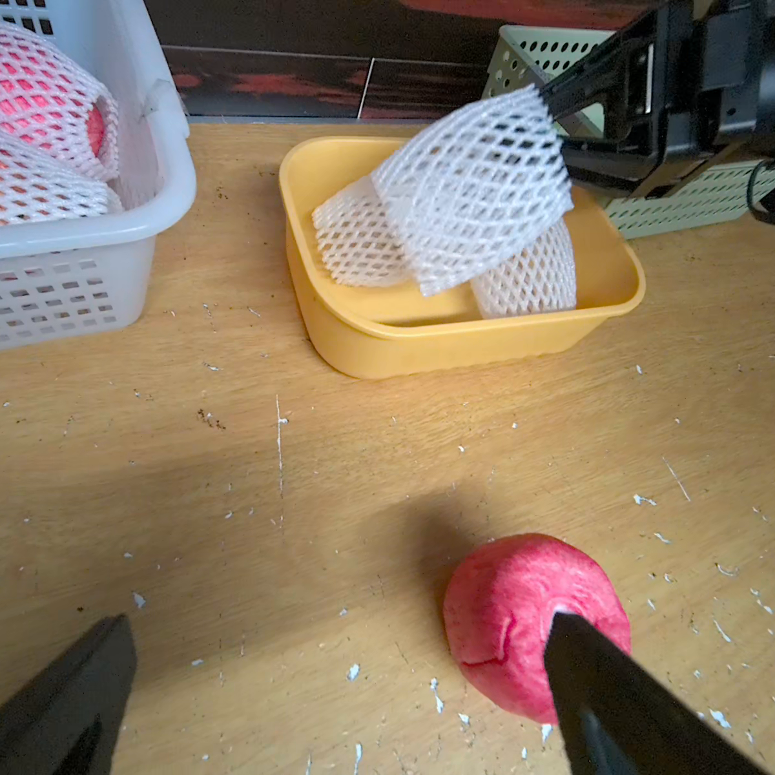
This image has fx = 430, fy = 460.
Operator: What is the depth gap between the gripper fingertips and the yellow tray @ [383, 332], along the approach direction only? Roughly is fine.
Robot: Estimated 16 centimetres.
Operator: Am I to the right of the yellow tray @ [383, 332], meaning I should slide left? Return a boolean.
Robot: false
